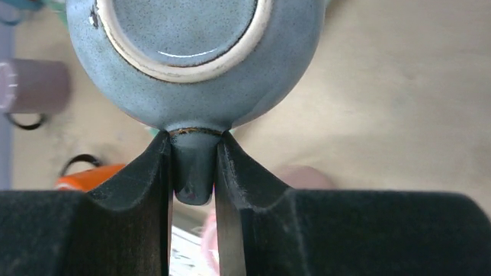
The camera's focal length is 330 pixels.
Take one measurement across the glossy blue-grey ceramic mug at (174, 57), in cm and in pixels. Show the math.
Physical size ≈ 7.5 cm
Edge pixels: (78, 57), (312, 57)
Size in the image = 312 − 78 = 234 px
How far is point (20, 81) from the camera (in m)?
0.477
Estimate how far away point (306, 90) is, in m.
0.297
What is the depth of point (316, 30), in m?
0.104
